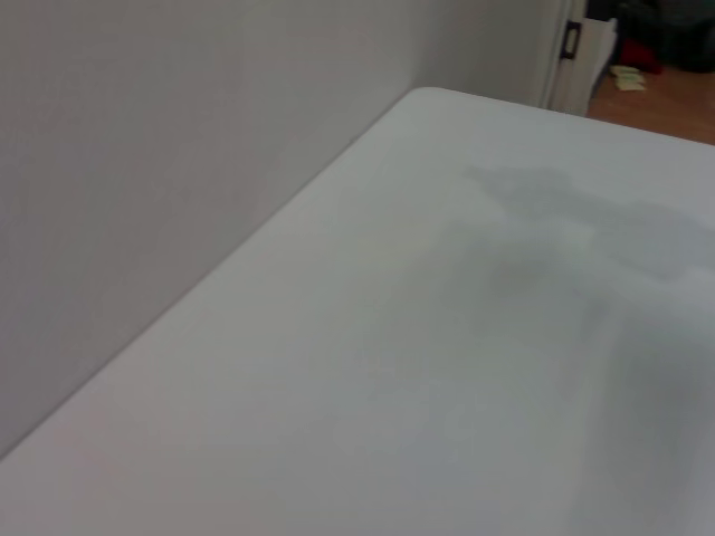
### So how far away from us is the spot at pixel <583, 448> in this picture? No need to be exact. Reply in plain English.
39 centimetres or so.

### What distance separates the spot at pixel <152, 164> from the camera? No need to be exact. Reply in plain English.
Depth: 42 centimetres.

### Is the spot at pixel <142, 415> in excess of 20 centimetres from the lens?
yes

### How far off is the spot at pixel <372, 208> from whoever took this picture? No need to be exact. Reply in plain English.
About 58 centimetres from the camera.

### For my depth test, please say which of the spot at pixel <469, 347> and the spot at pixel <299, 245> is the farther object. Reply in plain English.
I'd go with the spot at pixel <299, 245>.

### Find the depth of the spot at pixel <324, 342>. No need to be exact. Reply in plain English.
Somewhere near 45 centimetres.

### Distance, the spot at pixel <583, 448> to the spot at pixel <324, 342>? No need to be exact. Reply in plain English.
~17 centimetres

